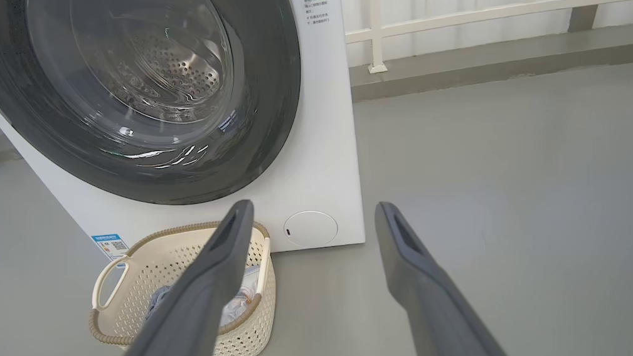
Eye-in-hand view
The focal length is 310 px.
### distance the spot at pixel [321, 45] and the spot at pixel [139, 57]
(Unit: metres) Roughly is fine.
It's about 0.28 m.

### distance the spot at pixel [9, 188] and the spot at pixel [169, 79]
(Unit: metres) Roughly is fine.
It's about 1.18 m.

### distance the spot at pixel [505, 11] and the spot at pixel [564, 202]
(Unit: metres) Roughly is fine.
It's about 0.76 m.

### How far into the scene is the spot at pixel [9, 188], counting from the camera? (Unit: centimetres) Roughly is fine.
Roughly 113 cm from the viewpoint.

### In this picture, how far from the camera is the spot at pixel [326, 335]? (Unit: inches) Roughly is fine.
About 21 in.

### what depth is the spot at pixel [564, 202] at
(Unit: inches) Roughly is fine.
I'd estimate 26 in.

